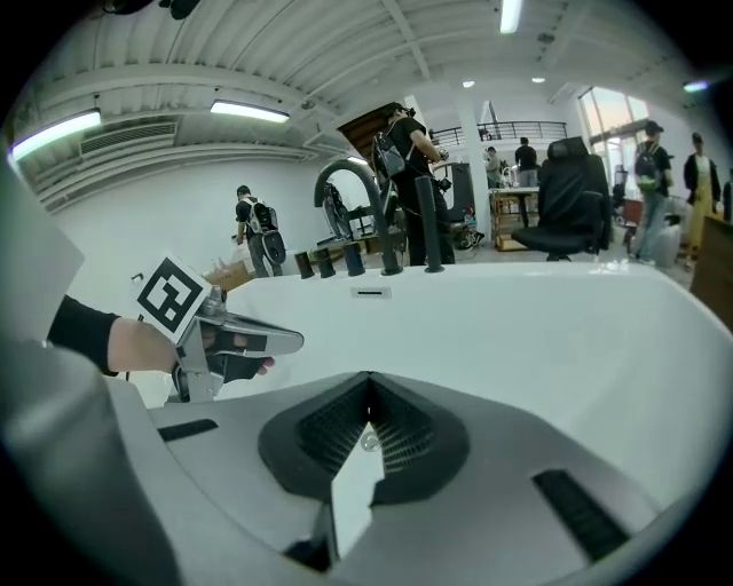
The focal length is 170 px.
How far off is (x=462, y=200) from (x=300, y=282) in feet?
10.111

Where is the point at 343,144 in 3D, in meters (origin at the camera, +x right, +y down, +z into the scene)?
(-0.643, -3.687, 3.672)

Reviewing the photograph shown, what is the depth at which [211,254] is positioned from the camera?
2.235 m

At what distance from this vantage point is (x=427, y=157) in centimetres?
106.9

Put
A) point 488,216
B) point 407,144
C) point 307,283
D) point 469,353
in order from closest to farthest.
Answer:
point 469,353 < point 307,283 < point 407,144 < point 488,216

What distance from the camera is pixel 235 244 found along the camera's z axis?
2578mm

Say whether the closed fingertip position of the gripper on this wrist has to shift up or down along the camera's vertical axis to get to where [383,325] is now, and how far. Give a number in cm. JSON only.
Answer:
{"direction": "down", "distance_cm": 4.0}

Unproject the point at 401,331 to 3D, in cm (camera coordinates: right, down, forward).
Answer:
(8.1, 10.4, 41.1)

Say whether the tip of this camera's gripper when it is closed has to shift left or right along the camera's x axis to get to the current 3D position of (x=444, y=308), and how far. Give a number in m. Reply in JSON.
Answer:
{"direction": "right", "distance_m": 0.166}

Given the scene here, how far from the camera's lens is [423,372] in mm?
421

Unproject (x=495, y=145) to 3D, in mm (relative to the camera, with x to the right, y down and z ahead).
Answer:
(4740, -5337, 4483)

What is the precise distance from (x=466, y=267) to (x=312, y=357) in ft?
2.023

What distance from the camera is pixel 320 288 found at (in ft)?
1.624

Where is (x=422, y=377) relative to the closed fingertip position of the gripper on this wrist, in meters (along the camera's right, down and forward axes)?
(0.152, 0.186, 0.321)

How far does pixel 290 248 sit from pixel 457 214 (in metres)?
3.402

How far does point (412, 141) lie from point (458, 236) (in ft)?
5.487

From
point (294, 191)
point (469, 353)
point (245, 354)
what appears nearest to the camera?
point (245, 354)

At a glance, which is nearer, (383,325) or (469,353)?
(469,353)

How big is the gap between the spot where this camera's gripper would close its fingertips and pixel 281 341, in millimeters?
125

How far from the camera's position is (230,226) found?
97.89 inches

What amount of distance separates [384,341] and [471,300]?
0.240 m

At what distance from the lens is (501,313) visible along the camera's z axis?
28.5cm

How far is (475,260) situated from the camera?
5.950 ft

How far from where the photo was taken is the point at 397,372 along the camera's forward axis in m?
0.460

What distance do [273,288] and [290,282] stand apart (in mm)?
116

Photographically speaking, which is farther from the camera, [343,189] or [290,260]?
[343,189]
